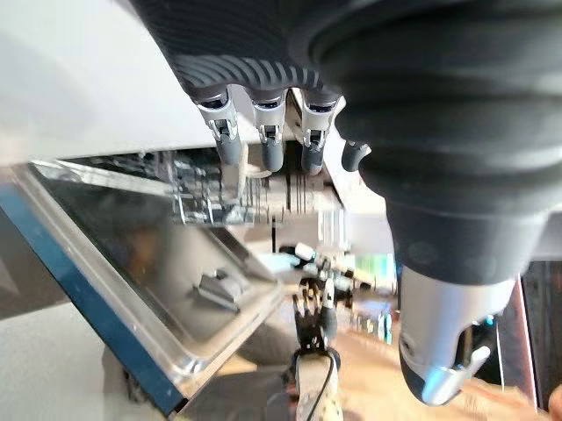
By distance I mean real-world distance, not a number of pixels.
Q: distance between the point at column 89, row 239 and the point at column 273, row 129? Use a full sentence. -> The point at column 273, row 129 lies at a distance from the point at column 89, row 239 of about 0.405 metres.
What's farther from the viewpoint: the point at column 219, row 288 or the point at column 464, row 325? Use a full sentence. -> In terms of distance to the camera, between the point at column 219, row 288 and the point at column 464, row 325 the larger belongs to the point at column 219, row 288.
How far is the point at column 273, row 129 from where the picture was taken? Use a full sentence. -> Along the camera's viewing axis, the point at column 273, row 129 is 0.161 metres out.
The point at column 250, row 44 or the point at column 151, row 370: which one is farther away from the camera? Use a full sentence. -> Between the point at column 250, row 44 and the point at column 151, row 370, the object deeper in the scene is the point at column 151, row 370.
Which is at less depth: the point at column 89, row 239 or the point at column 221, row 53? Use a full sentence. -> When the point at column 89, row 239 and the point at column 221, row 53 are compared by distance to the camera, the closer is the point at column 221, row 53.
